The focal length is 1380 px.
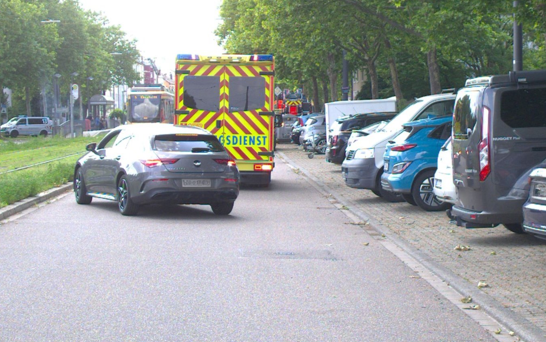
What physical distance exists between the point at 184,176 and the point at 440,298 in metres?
9.37

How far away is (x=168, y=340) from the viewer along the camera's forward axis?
967 centimetres

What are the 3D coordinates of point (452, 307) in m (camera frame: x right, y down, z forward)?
(1.51, 1.14, 11.65)

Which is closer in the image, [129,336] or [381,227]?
[129,336]

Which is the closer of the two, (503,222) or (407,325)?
(407,325)

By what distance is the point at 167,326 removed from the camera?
33.7ft

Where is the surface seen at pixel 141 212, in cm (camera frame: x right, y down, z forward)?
(-206, 64, 2158)

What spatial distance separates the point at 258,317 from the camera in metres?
10.8

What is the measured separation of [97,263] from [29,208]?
769 cm

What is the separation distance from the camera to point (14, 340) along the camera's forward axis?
965 cm

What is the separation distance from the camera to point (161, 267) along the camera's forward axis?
563 inches

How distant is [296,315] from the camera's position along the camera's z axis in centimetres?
1095

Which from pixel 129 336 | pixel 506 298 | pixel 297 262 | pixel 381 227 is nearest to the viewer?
pixel 129 336

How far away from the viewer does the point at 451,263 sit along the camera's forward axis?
15105mm

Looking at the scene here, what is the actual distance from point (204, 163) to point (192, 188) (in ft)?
1.38

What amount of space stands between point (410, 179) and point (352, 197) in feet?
14.6

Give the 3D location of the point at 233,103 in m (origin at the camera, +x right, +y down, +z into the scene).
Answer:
(-0.86, -1.45, 29.76)

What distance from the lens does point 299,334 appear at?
396 inches

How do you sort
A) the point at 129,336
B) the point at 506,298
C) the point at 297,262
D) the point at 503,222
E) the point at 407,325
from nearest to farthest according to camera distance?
the point at 129,336, the point at 407,325, the point at 506,298, the point at 297,262, the point at 503,222

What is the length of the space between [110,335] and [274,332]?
3.93 feet

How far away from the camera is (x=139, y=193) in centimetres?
2170

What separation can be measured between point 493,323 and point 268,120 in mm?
19197

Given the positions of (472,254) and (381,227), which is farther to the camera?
(381,227)
